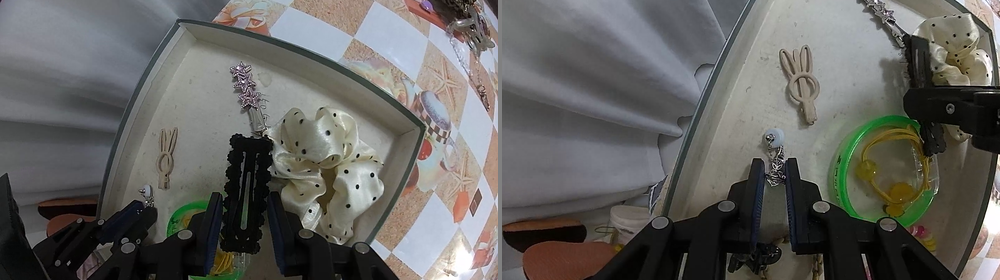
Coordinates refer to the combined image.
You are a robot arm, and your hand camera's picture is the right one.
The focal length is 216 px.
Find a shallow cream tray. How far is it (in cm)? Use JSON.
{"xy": [738, 38], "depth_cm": 12.2}
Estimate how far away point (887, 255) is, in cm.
5.0
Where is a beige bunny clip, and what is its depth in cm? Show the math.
Location: (801, 84)
Edge pixels: (788, 89), (818, 81)
Apparent size = sqrt((818 - 788)^2 + (89 - 81)^2) = 31 px
Actual size: about 2.0 cm
Depth = focal length * actual size / apparent size = 216 * 2.0 / 31 = 13.9 cm
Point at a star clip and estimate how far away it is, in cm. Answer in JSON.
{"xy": [877, 5], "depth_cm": 15.0}
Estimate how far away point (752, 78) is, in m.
0.144
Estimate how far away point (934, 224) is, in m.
0.117
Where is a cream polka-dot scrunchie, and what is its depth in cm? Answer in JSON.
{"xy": [952, 49], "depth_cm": 11.3}
